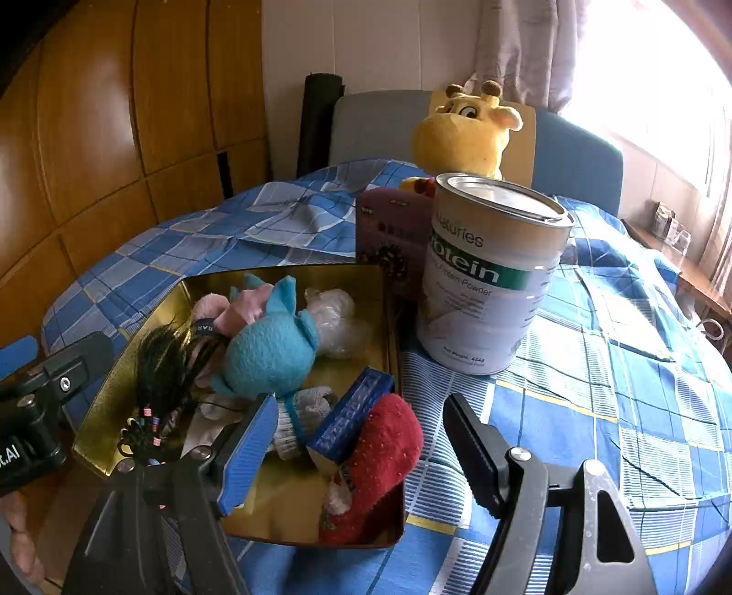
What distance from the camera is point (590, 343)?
285 millimetres

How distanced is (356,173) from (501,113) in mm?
579

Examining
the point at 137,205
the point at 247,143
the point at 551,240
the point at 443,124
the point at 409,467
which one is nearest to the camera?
the point at 409,467

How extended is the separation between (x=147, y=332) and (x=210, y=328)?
9.7cm

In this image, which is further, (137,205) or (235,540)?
(137,205)

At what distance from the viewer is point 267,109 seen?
3.694 ft

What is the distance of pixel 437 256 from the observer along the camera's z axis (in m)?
0.229

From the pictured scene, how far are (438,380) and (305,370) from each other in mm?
132

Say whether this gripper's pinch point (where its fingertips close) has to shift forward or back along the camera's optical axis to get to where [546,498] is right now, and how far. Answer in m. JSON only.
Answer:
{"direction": "back", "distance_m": 0.081}

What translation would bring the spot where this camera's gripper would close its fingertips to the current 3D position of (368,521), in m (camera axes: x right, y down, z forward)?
(0.003, 0.080, 0.003)

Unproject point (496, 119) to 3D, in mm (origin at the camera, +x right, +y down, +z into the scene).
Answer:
(150, -221, 224)

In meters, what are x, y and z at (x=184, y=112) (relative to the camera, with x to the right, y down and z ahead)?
(-0.700, -0.824, 0.720)

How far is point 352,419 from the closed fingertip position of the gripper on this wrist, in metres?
0.046

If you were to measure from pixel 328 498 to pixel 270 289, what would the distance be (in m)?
0.183

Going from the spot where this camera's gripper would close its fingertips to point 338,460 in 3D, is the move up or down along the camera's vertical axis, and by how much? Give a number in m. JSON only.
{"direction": "down", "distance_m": 0.045}

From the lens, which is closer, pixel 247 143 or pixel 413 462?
pixel 413 462

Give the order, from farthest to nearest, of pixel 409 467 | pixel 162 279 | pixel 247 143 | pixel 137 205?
pixel 247 143 > pixel 137 205 > pixel 162 279 > pixel 409 467

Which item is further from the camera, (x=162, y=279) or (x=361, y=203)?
(x=162, y=279)

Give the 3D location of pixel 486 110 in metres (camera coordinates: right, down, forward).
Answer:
(0.140, -0.233, 0.225)

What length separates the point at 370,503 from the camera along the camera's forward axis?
0.130m

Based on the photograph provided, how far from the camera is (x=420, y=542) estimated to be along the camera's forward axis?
143 mm

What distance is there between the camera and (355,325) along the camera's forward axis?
0.272 meters

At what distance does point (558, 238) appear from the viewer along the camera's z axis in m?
0.167

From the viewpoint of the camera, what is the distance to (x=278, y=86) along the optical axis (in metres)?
1.024

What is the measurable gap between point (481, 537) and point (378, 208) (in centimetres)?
33.0

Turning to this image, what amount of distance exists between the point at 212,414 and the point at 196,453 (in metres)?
0.152

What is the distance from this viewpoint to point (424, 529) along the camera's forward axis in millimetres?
150
